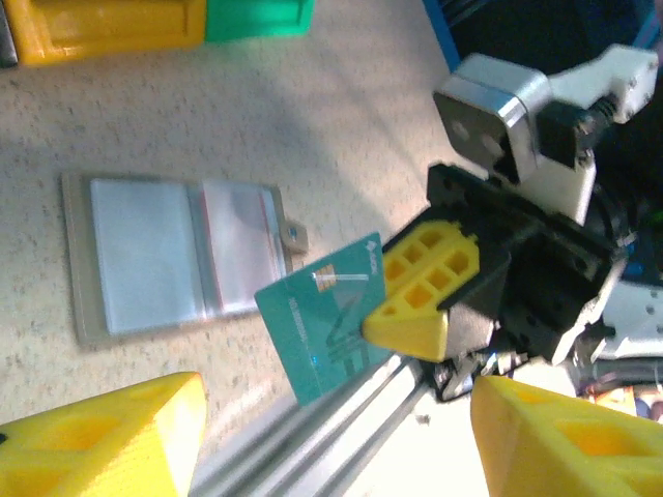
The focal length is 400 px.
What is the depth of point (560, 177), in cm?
16.8
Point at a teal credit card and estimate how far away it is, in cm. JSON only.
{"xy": [323, 333], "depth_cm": 17.3}
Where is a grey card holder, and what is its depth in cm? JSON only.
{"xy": [176, 254], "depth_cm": 26.7}
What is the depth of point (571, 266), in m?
0.18
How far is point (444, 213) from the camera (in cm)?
20.0
